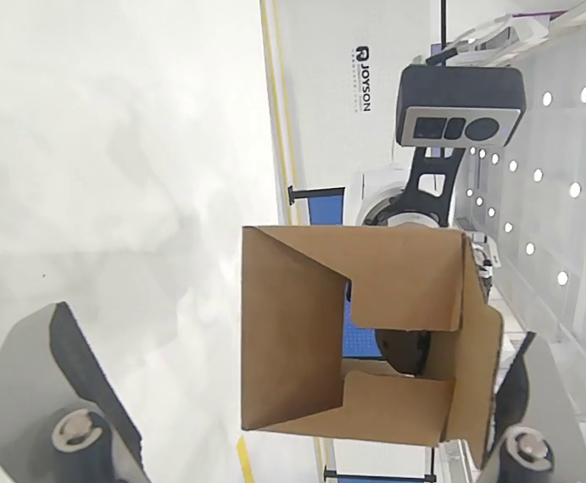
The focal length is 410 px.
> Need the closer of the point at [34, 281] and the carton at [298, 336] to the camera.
The carton at [298, 336]
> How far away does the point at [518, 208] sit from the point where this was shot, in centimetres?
703 cm
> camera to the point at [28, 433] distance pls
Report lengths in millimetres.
72 mm
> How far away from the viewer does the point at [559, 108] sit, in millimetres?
6194 mm
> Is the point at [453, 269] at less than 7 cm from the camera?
No
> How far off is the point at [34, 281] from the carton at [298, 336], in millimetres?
156 mm
